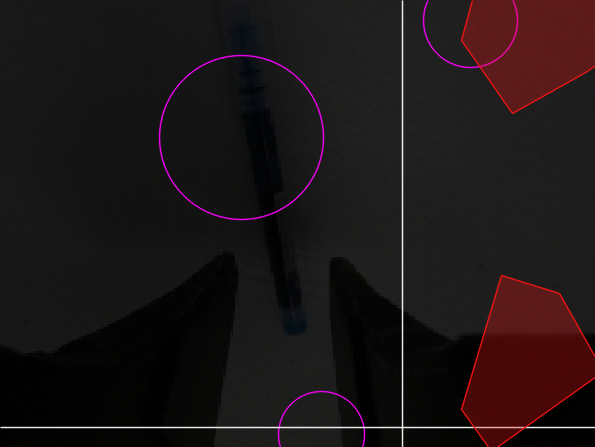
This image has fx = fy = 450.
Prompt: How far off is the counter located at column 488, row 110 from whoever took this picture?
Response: 15.8cm

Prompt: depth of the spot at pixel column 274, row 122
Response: 15.2cm

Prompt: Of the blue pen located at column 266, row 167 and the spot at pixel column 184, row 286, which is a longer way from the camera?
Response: the blue pen located at column 266, row 167

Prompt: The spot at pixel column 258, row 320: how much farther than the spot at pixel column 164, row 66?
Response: 3.8cm

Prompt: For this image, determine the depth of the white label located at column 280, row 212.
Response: 15.9cm

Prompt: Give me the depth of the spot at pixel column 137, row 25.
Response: 13.7cm

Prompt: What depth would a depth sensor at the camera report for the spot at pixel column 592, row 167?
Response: 17.0cm

